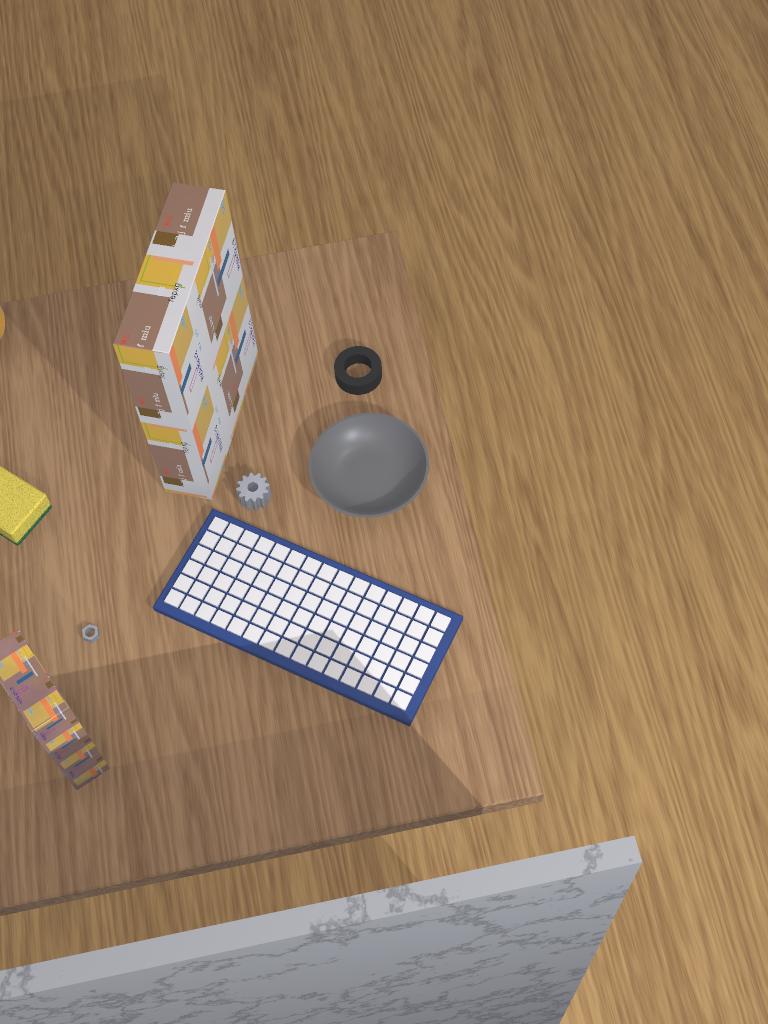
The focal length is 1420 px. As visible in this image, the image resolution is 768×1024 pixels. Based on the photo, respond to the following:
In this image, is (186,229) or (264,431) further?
(264,431)

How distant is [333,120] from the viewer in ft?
8.931

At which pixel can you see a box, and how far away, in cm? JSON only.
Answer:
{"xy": [48, 712], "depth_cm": 127.5}

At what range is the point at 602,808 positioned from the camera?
2085mm

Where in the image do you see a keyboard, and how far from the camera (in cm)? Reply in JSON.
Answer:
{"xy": [310, 616], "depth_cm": 148.7}

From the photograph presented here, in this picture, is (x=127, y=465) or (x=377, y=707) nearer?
(x=377, y=707)

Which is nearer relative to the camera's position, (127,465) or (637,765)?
(127,465)

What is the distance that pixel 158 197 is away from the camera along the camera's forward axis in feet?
8.691

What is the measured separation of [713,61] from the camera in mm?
2759

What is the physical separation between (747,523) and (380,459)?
923 millimetres

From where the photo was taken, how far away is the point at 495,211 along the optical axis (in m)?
2.606

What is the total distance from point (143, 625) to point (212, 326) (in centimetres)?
32.5

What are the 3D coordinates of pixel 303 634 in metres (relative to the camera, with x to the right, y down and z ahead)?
(-0.084, 0.127, 1.481)

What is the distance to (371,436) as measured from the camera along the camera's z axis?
1.594 metres

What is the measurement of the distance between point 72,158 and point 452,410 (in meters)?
0.912

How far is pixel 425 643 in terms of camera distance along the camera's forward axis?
4.830 ft

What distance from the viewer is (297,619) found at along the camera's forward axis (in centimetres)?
148.6

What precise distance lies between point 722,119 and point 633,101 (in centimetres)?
17.1

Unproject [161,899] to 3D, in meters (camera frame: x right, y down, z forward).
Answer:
(-0.320, 0.557, 2.046)
